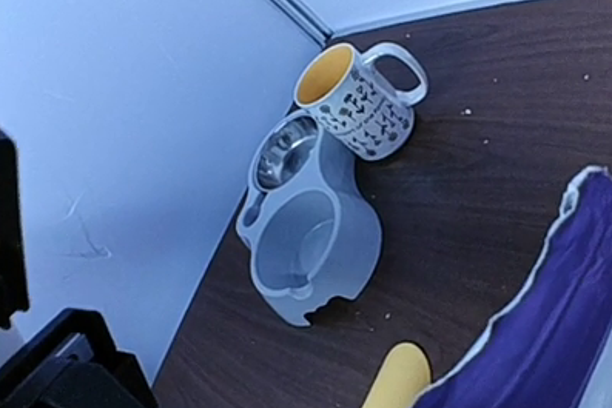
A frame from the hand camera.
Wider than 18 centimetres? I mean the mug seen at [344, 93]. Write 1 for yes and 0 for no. 0
